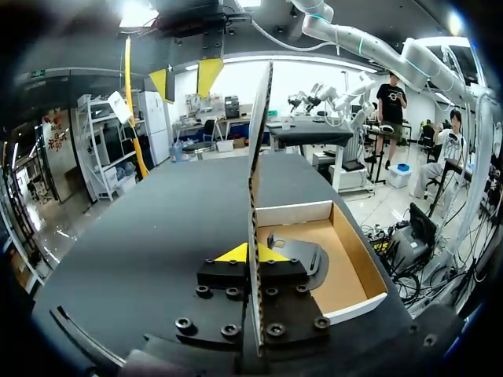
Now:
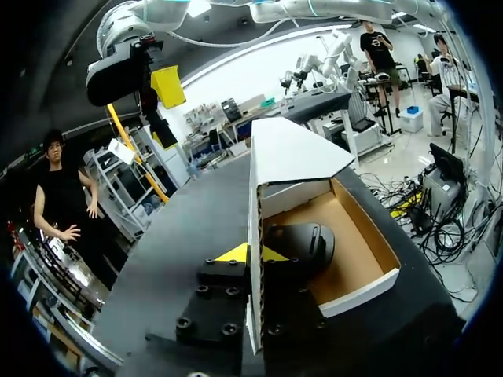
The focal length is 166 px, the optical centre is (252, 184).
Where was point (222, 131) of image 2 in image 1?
[216, 124]
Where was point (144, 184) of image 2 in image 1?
[124, 148]
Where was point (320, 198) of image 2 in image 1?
[317, 222]
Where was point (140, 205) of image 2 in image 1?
[113, 167]
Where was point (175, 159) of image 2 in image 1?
[161, 135]
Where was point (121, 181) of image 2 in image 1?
[104, 136]
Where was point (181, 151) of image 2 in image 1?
[170, 129]
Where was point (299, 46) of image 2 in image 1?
[321, 73]
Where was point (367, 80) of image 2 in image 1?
[371, 127]
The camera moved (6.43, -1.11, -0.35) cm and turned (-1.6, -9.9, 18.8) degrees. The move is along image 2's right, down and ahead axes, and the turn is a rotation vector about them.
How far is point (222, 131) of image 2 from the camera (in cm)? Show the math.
Same point in image 1: (216, 124)
Lens distortion: small
Without the rotation = (216, 124) rotated by (1.6, 9.9, -18.8) degrees = (227, 131)
Parallax in x = 227 - 222 = 5 px, too small to triangulate
Estimated depth ≈ 431.1 cm
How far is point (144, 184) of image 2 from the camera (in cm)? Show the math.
Same point in image 1: (124, 148)
Lens distortion: too large to triangulate
Estimated depth ≈ 301.9 cm
